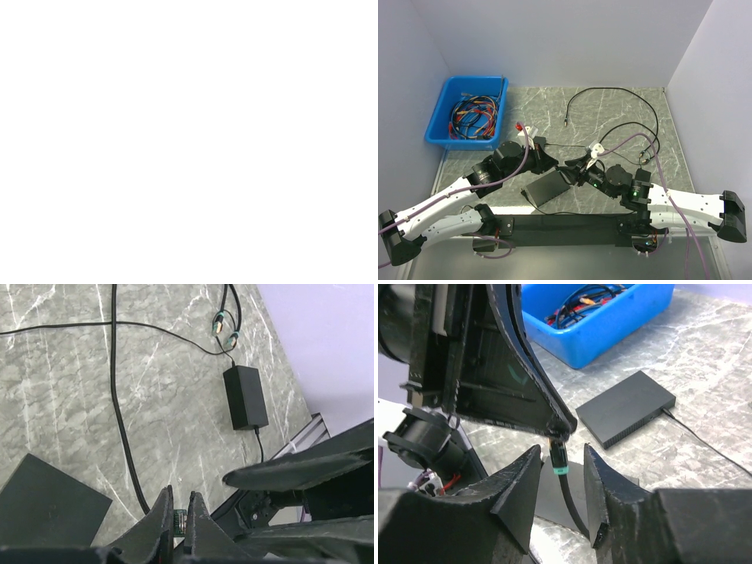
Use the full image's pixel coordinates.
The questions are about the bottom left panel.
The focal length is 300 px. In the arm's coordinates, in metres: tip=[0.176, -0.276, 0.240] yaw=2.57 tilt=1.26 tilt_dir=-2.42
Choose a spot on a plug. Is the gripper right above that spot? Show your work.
Plug: pixel (177, 521)
Spot straight below the gripper: (61, 519)
Gap right in the picture ≈ -0.029 m (measured in the arm's xy plane; from this camera angle, the point appears right of the landing spot)
Gap up in the picture ≈ -0.015 m
Picture right, in the arm's axes = (cos(yaw), sin(yaw)) = (cos(2.57), sin(2.57)) = (-0.841, 0.541)
Picture up, in the arm's axes = (-sin(yaw), cos(yaw)) = (-0.541, -0.841)
Move = gap right * picture right + gap up * picture up = -0.029 * (-0.841, 0.541) + (-0.015) * (-0.541, -0.841) = (0.033, -0.003) m
Goal = tip + move = (0.176, -0.276) + (0.033, -0.003) = (0.209, -0.279) m
Length of the move = sqrt(0.033^2 + (-0.003)^2) = 0.033 m
Lined up (within 0.02 m)? 0.033 >= 0.02, so no
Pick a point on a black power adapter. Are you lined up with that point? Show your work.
Black power adapter: pixel (246, 397)
Spot straight below the gripper: (61, 519)
Gap right in the picture ≈ 0.261 m
Gap up in the picture ≈ 0.218 m
Picture right, in the arm's axes = (cos(yaw), sin(yaw)) = (cos(2.57), sin(2.57)) = (-0.841, 0.541)
Picture up, in the arm's axes = (-sin(yaw), cos(yaw)) = (-0.541, -0.841)
Move = gap right * picture right + gap up * picture up = 0.261 * (-0.841, 0.541) + 0.218 * (-0.541, -0.841) = (-0.337, -0.042) m
Goal = tip + move = (0.176, -0.276) + (-0.337, -0.042) = (-0.161, -0.318) m
Length of the move = sqrt((-0.337)^2 + (-0.042)^2) = 0.340 m
Lined up (within 0.02 m)? 0.340 >= 0.02, so no
